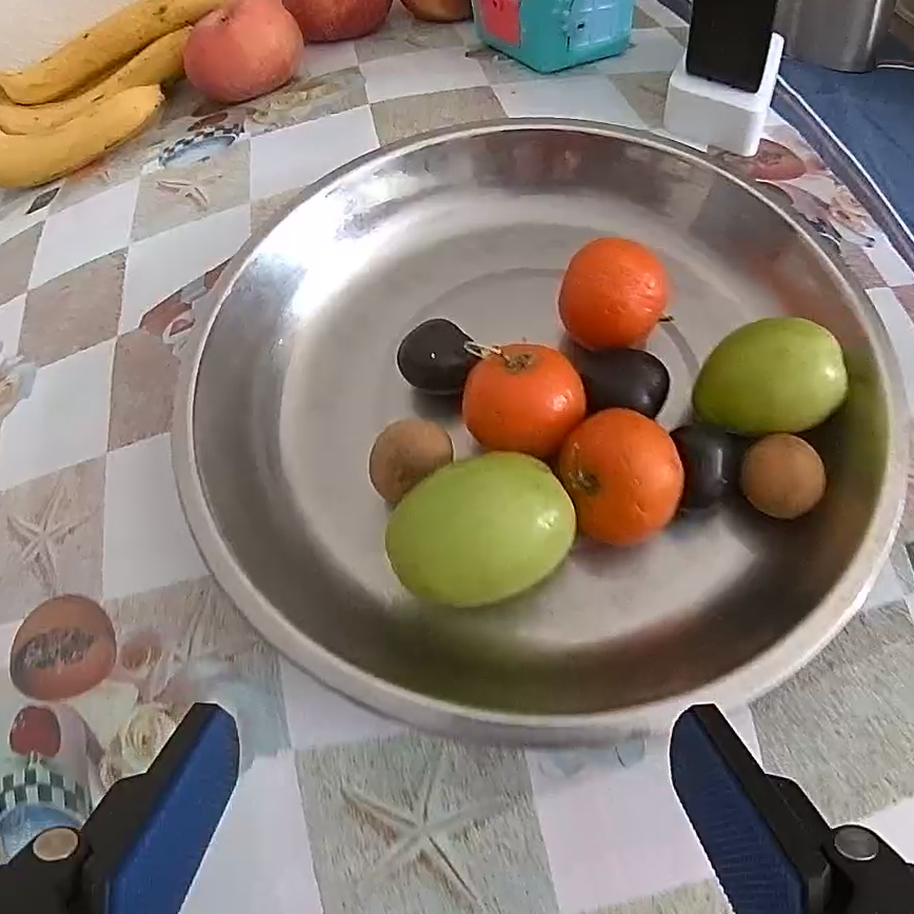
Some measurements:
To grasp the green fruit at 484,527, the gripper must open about 2.0 in.
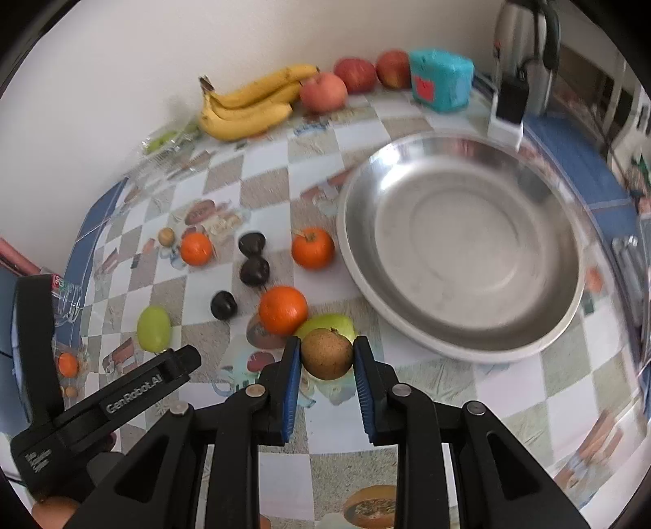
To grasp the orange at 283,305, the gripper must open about 1.5 in.
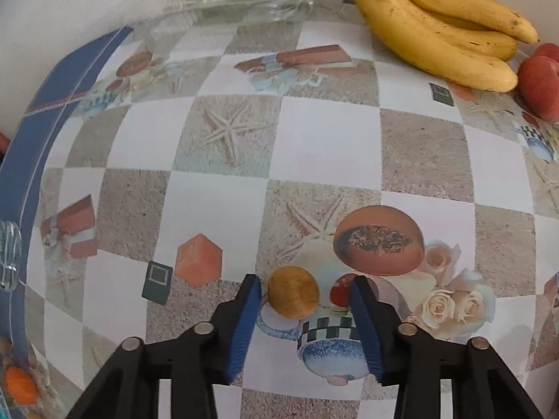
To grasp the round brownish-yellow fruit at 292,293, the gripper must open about 0.9 in.
